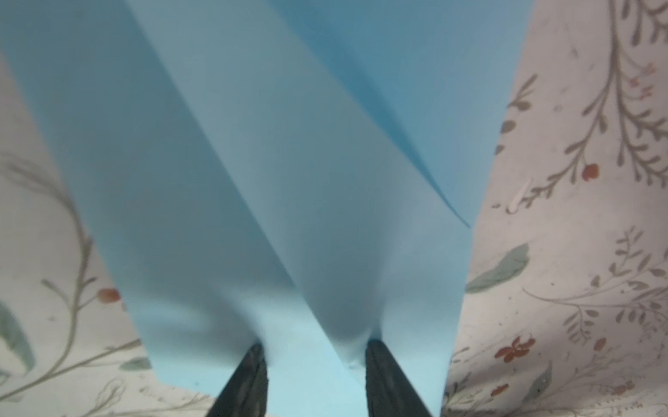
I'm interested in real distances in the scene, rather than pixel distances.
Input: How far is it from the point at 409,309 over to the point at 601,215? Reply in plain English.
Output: The point at 409,309 and the point at 601,215 are 6.8 centimetres apart.
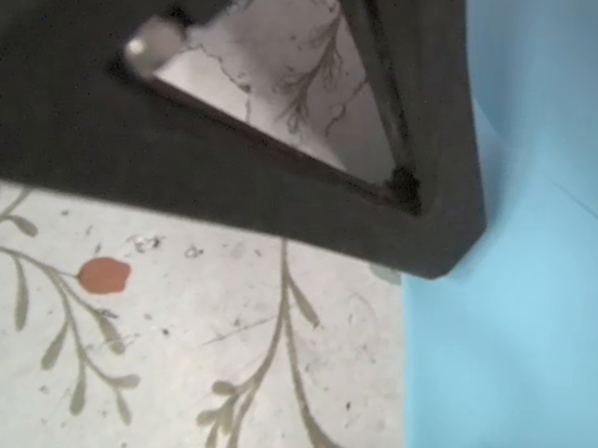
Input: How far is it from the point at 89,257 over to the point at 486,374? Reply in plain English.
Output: The point at 89,257 and the point at 486,374 are 8.7 centimetres apart.
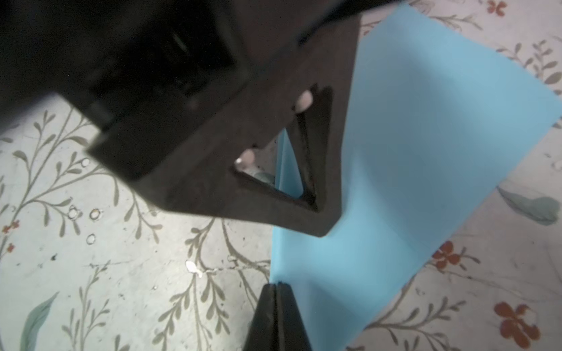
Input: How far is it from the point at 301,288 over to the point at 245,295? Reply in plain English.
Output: The point at 301,288 and the point at 245,295 are 2.6 centimetres apart.
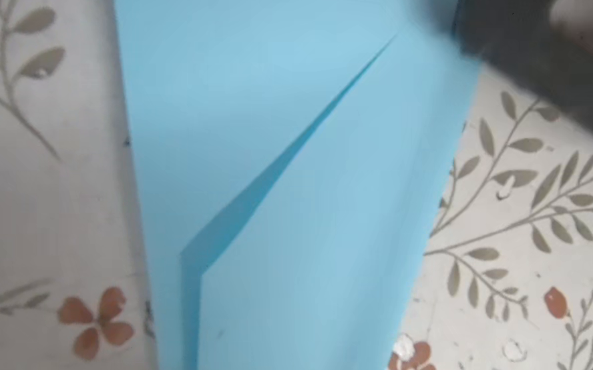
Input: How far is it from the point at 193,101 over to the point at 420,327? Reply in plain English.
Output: The point at 193,101 and the point at 420,327 are 6.8 centimetres apart.
